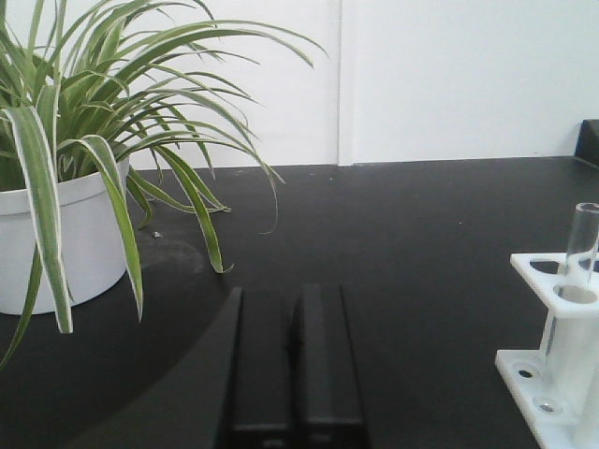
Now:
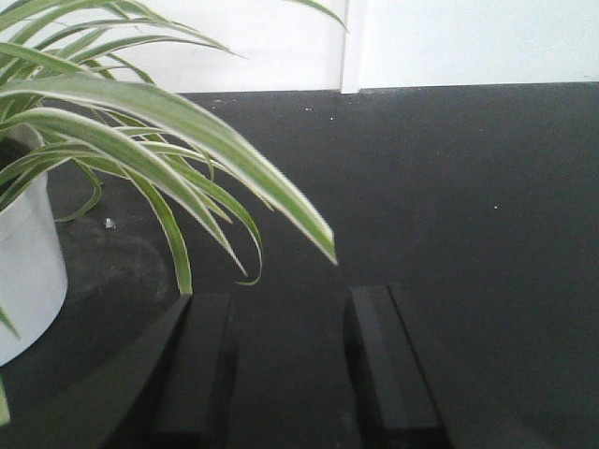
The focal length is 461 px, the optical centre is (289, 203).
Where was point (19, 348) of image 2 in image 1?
[91, 294]
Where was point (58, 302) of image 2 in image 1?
[121, 269]
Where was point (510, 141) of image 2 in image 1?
[474, 189]
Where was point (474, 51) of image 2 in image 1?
[441, 133]
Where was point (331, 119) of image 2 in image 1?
[330, 179]
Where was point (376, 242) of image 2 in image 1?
[366, 242]
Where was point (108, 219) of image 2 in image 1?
[156, 232]
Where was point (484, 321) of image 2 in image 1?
[450, 280]
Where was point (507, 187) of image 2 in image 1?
[471, 213]
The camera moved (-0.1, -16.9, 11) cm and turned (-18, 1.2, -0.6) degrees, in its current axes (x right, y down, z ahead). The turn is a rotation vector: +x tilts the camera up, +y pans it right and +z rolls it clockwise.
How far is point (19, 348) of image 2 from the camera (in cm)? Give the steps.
Same point in image 1: (91, 294)
Lens distortion: small
With the camera's turn undone = (91, 294) rotated by (18, -1.2, 0.6) degrees = (82, 146)
Parallax in y = 146 - 348 = -202 px
Pixels from centre = 146 - 203 = -57 px
Depth = (focal length * move down - pixels from centre * move ahead) / parallax = (461 * (-16.9) - (-57) * 11) / (-202) = (-7790.9 - (-627)) / (-202) = -7163.9 / (-202) = 35.5 cm
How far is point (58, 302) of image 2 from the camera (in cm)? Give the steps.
Same point in image 1: (121, 269)
Lens distortion: small
With the camera's turn undone = (121, 269) rotated by (18, -1.2, 0.6) degrees = (109, 121)
Parallax in y = 121 - 302 = -181 px
Pixels from centre = 121 - 203 = -82 px
Depth = (focal length * move down - pixels from centre * move ahead) / parallax = (461 * (-16.9) - (-82) * 11) / (-181) = (-7790.9 - (-902)) / (-181) = -6888.9 / (-181) = 38.1 cm
